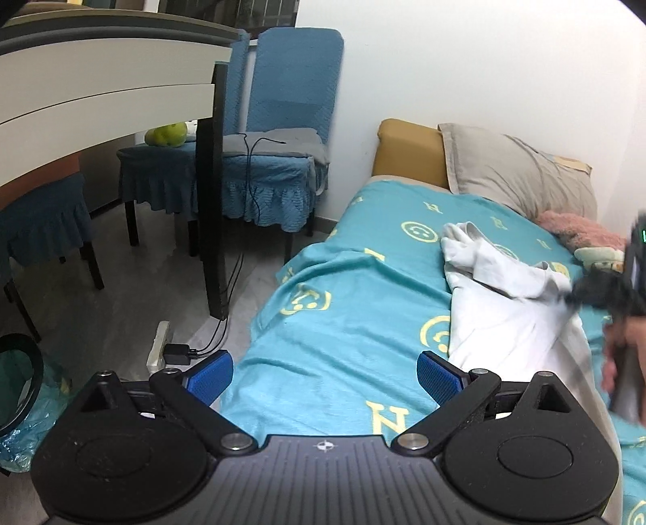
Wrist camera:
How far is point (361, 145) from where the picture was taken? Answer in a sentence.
Its depth is about 110.7 centimetres.
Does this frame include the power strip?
yes
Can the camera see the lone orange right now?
no
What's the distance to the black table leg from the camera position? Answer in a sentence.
That's 62.7 centimetres.
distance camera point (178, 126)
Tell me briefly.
81.3 centimetres, roughly.
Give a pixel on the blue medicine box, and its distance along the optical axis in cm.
The camera can't see the blue medicine box from here.
